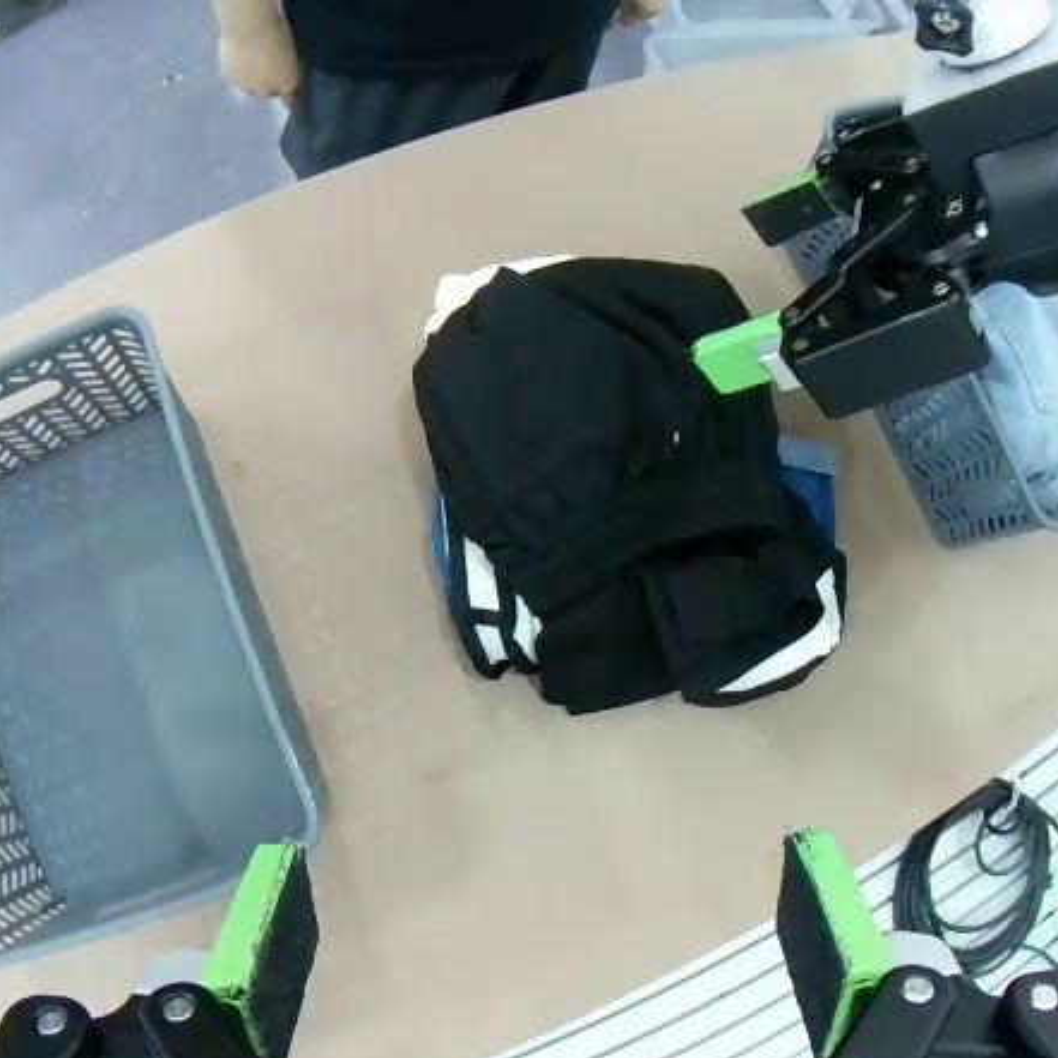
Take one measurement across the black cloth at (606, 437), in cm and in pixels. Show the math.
True size ~ 25.8 cm
Opposite edges: (541, 269), (710, 703)
Apparent size = sqrt((710 - 541)**2 + (703 - 269)**2) = 466 px
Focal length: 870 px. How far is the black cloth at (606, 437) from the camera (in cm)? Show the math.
Distance = focal length * true size / apparent size = 870 * 25.8 / 466 = 48.2 cm
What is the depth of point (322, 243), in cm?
56.2
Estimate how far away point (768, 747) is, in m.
0.539
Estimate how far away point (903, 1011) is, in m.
0.085
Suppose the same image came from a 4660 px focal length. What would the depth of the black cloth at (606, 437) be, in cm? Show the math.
Distance = focal length * true size / apparent size = 4660 * 25.8 / 466 = 258.0 cm
